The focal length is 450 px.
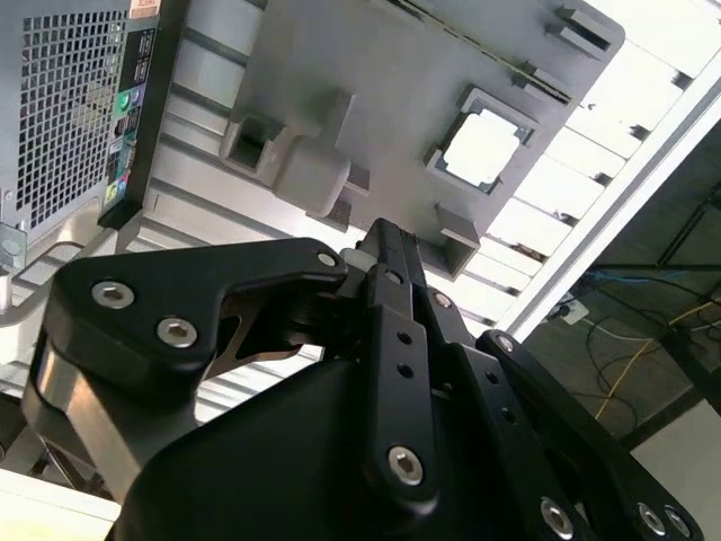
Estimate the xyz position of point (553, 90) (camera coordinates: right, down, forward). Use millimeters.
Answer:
(126, -114, 285)

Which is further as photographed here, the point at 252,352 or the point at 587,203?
the point at 587,203

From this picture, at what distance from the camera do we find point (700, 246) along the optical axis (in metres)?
1.252

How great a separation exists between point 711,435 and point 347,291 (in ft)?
6.342

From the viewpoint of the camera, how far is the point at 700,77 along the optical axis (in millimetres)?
304

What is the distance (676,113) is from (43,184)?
1.342 ft

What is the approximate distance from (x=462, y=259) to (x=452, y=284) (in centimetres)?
6.7

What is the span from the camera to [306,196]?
20.5 centimetres

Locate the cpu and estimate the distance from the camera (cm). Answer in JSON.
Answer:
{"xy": [481, 149], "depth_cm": 31.5}

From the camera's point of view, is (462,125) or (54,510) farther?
(54,510)

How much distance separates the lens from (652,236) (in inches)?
49.69

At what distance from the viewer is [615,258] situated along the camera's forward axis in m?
1.303

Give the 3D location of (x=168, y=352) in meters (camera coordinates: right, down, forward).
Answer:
(-0.029, 0.013, 0.067)

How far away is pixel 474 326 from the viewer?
42.7cm

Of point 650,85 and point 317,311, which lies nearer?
point 317,311

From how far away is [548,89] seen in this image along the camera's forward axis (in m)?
0.284

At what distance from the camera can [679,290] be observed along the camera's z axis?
1.334m

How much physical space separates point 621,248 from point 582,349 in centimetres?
40.7
